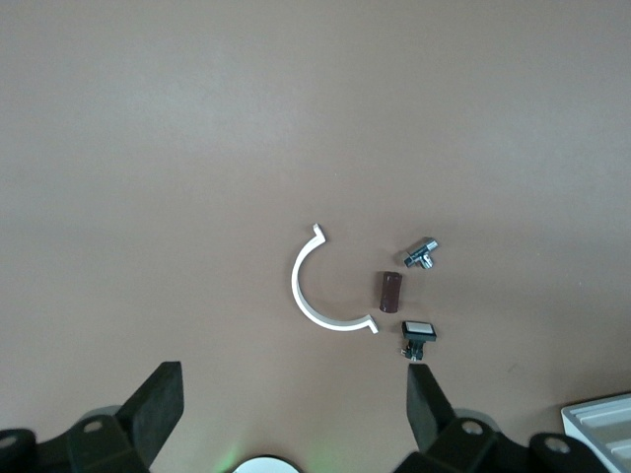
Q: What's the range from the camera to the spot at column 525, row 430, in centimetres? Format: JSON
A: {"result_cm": 66.6}
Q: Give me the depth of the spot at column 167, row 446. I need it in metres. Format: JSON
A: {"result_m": 0.708}
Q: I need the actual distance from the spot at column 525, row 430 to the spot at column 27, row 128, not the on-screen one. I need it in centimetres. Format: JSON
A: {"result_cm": 97.1}
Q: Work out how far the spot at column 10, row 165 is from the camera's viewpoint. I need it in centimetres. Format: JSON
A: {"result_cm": 61.1}
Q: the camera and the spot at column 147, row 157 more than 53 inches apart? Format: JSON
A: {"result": false}
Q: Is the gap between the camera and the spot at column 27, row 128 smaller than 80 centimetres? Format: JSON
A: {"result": true}
